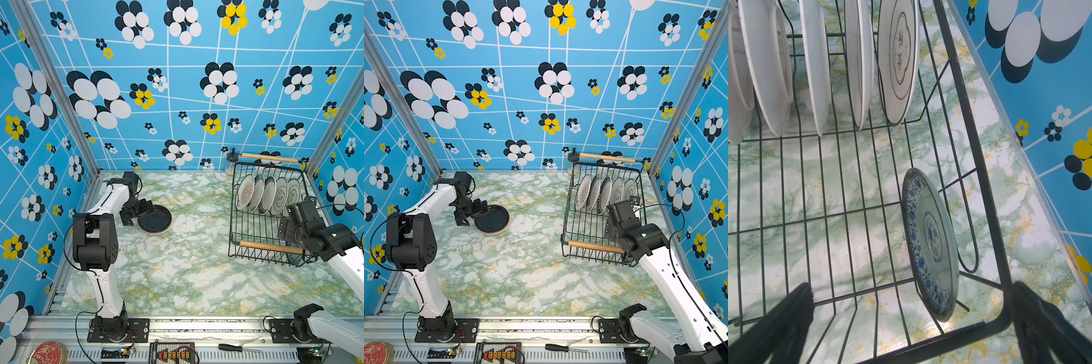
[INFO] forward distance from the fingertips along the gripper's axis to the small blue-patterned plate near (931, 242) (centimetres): 10
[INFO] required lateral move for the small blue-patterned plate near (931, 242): right
